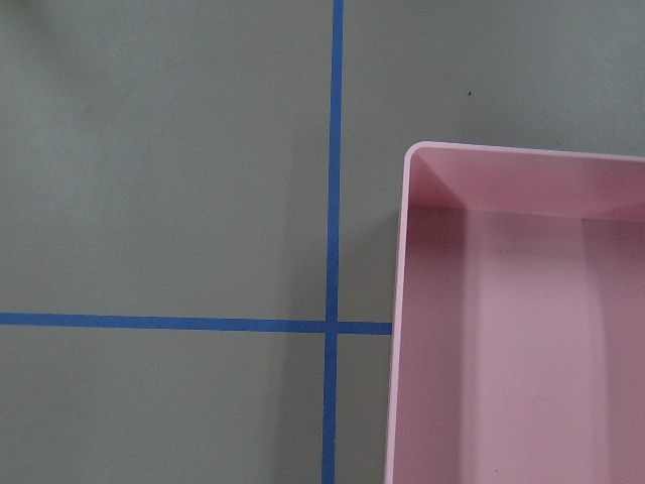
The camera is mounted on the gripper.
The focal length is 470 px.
- Range to the point at (x=330, y=221) (centimetres)? Just the number.
= 41.3
- What is the depth value of the point at (x=49, y=200) (centimetres)? Just the number.
= 42.6
- Which object lies further away from the lens, the point at (x=430, y=85) or the point at (x=509, y=432)?
= point at (x=430, y=85)
